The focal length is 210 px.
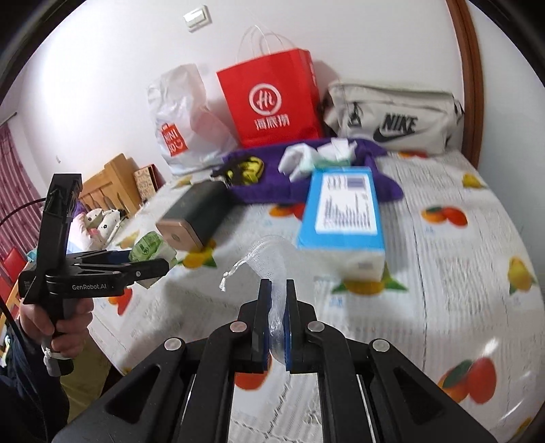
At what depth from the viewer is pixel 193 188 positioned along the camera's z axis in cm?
36.2

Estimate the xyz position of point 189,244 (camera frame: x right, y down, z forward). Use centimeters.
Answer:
(-13.9, 2.1, 31.2)

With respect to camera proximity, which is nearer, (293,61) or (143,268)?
(143,268)

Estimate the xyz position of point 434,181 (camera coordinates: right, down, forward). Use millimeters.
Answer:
(308, -99, 315)

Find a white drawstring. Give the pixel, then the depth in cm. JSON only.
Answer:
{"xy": [269, 259], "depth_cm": 16.0}

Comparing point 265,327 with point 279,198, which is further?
point 279,198

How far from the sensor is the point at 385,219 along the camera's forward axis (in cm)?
27.8

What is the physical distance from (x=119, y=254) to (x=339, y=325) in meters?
0.275

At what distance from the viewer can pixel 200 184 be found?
1.195ft

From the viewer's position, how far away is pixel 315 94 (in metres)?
0.458

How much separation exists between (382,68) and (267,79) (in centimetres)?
33.1

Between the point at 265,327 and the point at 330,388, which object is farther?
the point at 265,327

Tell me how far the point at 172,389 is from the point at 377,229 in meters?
0.206

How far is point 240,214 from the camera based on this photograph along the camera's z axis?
369 mm

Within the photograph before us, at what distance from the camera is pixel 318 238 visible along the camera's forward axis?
0.672 ft

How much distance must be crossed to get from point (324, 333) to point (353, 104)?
502 mm

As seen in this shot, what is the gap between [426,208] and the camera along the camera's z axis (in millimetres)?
268

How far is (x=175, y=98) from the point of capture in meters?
0.430
